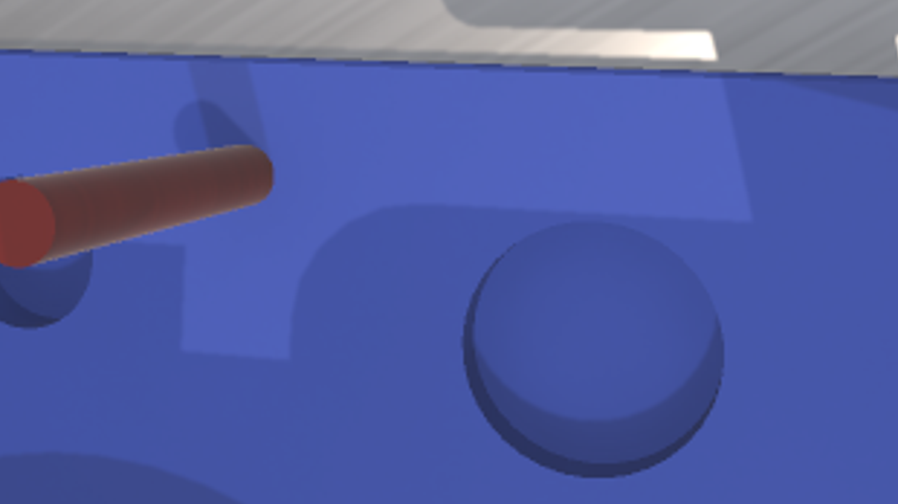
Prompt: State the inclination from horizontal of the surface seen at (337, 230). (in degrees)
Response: about 0 degrees

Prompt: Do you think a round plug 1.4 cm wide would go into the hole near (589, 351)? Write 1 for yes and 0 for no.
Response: 1

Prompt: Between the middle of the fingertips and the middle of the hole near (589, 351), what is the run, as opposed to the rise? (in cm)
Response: about 0.6 cm

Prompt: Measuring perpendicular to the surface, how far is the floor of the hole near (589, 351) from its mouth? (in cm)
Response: about 0.5 cm

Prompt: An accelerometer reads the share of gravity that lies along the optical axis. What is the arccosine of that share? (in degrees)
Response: about 16 degrees

